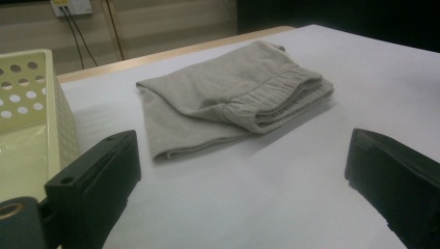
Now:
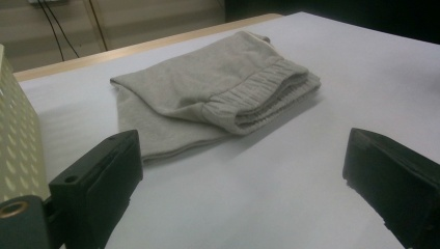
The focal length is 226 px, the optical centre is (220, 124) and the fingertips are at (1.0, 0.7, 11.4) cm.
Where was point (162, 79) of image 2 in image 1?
[184, 83]
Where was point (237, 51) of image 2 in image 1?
[253, 59]
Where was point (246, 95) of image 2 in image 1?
[264, 98]
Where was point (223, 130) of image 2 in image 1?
[243, 129]
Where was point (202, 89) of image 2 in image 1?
[223, 92]
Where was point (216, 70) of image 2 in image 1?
[234, 75]
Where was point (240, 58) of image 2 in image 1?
[257, 65]
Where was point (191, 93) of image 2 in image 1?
[212, 95]
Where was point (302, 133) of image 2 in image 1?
[317, 134]
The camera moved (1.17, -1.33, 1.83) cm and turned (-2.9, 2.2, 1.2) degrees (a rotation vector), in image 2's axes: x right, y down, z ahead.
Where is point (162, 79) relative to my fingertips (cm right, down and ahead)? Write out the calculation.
Same point in image 1: (184, 83)
Lens distortion: small
Without the rotation = (184, 83) rotated by (2.9, -2.2, -1.2) degrees = (174, 72)
Parallax in x = 174 - 162 = 12 px
Pixels from centre = 174 - 220 = -46 px
Depth = (focal length * move right - pixels from centre * move ahead) / parallax = (226 * 1.17 - (-46) * 1.83) / 12 = (264.42 - (-84.18)) / 12 = 348.6 / 12 = 29.1 cm
Right of the camera = (x - centre x) * depth / focal length = (162 - 220) * 29.1 / 226 = -7.5 cm
Down from the camera = (y - centre y) * depth / focal length = (79 - 124) * 29.1 / 226 = -5.8 cm
Offset = (right, down, depth) - fingertips = (-7.5, -5.8, 29.1) - (1.0, 0.7, 11.4) = (-8.5, -6.5, 17.7) cm
Between the fingers? no
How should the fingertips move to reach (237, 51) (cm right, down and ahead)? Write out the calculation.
Same point in image 1: (253, 59)
Lens distortion: small
Without the rotation = (253, 59) rotated by (2.9, -2.2, -1.2) degrees = (243, 46)
Parallax in x = 243 - 237 = 6 px, too small to triangulate
Depth ~ 32.5 cm
Right of the camera = (x - centre x) * depth / focal length = (237 - 220) * 32.5 / 226 = 2.4 cm
Down from the camera = (y - centre y) * depth / focal length = (51 - 124) * 32.5 / 226 = -10.5 cm
Offset = (right, down, depth) - fingertips = (2.4, -10.5, 32.5) - (1.0, 0.7, 11.4) = (1.4, -11.2, 21.1) cm
Between the fingers? no
